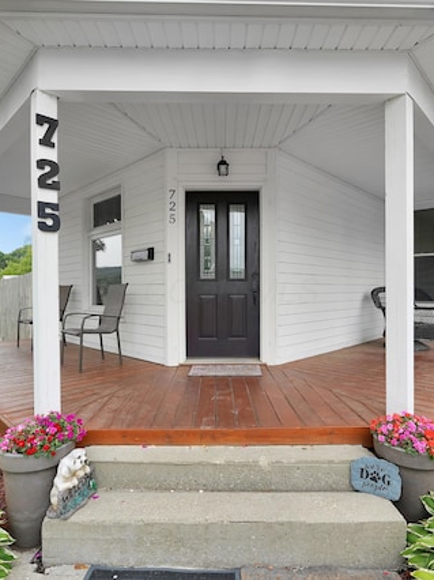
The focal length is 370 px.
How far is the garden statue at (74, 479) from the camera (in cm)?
188.2
